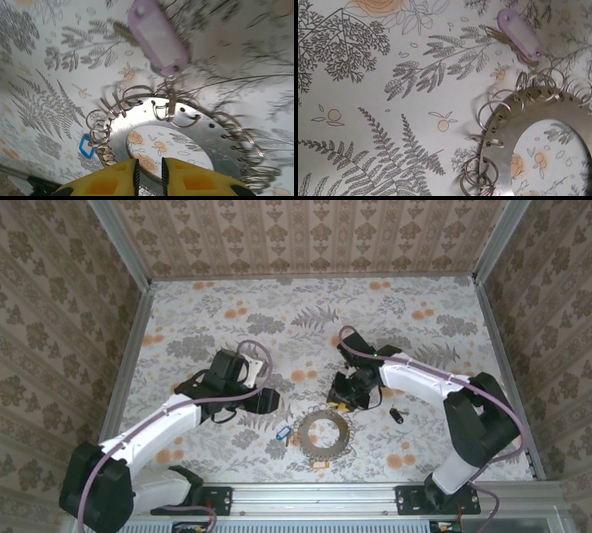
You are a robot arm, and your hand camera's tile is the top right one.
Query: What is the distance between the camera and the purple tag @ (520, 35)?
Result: Approx. 0.235 metres.
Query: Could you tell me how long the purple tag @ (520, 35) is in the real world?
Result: Approx. 0.049 metres.
